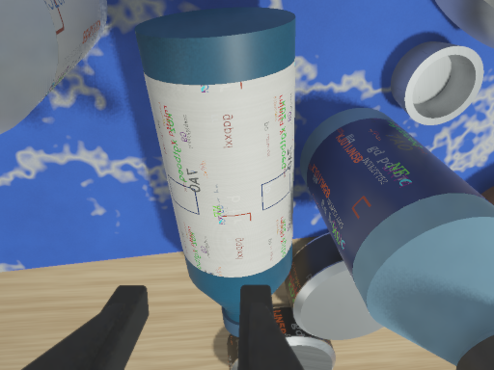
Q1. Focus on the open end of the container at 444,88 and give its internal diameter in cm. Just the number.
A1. 3

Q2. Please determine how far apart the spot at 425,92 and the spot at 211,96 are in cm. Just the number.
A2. 13

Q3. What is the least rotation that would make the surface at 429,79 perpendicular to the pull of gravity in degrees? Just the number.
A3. 0

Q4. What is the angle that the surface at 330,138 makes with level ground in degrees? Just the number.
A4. 89

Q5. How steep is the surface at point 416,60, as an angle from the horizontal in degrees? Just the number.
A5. 85

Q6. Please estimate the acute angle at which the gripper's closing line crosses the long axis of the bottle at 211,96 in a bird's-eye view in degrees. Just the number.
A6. 87

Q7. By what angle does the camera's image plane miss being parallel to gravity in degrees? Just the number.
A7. 56

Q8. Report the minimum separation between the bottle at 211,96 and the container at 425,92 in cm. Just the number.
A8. 6

